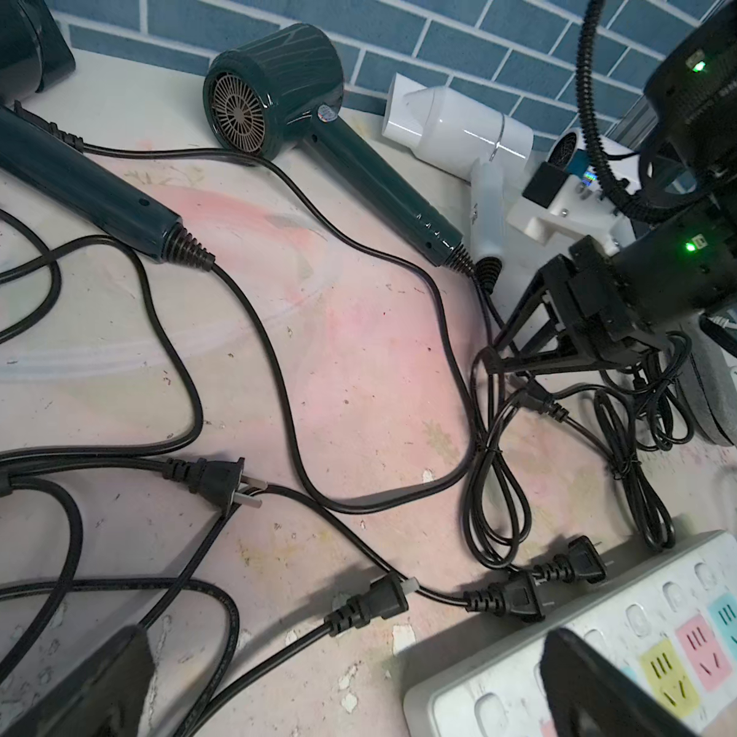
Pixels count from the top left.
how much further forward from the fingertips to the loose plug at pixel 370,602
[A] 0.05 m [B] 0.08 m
B
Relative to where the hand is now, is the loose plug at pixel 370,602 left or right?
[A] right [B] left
A
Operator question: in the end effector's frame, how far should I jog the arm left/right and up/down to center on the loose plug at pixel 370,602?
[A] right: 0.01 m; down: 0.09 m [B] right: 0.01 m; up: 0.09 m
A
